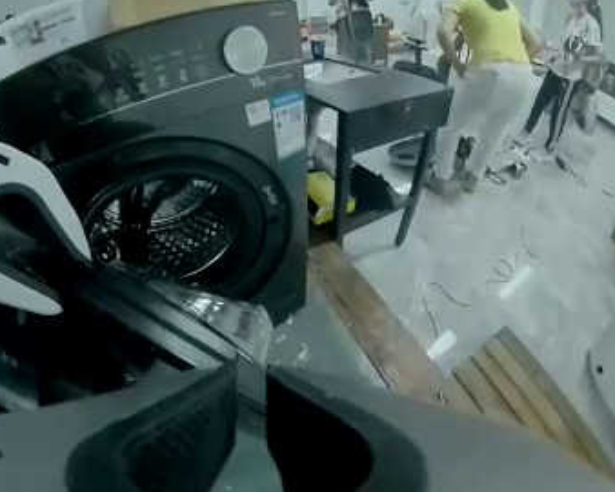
- If you measured straight from the spot at pixel (412, 354) to the spot at pixel (379, 217) with a ruler, what would you get?
- roughly 58.5 centimetres
- From the camera's point of view, which is nearer: the spot at pixel (246, 277) or the spot at pixel (412, 354)?
- the spot at pixel (246, 277)
- please estimate depth for the spot at pixel (379, 217)
- roughly 119.7 centimetres
